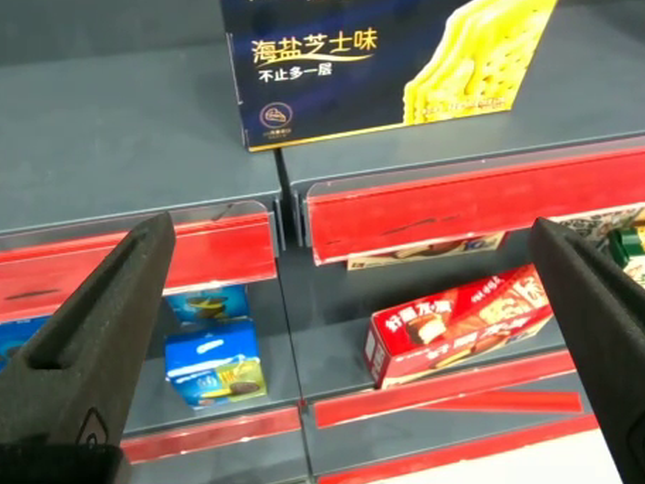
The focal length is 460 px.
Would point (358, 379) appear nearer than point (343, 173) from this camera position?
No

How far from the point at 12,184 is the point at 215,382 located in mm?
328

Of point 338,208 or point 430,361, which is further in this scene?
point 430,361

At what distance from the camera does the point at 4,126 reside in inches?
10.63

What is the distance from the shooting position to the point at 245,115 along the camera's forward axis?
238 millimetres

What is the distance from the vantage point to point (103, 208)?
23.8cm

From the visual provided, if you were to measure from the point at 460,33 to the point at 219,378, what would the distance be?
41.7 centimetres

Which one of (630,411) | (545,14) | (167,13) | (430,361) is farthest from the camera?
(430,361)

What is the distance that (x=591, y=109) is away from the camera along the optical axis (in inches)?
11.04

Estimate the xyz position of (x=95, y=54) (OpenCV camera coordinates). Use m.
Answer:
(-0.152, -0.126, 0.307)

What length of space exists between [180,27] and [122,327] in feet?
0.967

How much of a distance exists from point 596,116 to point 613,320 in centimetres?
23.6

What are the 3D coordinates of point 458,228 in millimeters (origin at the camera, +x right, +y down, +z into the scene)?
(81, -8, 273)

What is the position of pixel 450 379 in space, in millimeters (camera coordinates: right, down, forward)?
(168, 181, 603)

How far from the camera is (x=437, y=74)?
0.245 m

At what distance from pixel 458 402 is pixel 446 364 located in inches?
5.08

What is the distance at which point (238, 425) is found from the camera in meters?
0.563

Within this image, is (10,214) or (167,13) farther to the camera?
(167,13)

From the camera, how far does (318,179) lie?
0.249 meters

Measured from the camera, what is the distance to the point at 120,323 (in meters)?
0.088

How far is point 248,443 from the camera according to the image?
62.0 centimetres

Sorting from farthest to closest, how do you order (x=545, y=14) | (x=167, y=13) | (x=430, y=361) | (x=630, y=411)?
1. (x=430, y=361)
2. (x=167, y=13)
3. (x=545, y=14)
4. (x=630, y=411)

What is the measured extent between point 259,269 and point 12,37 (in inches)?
9.69
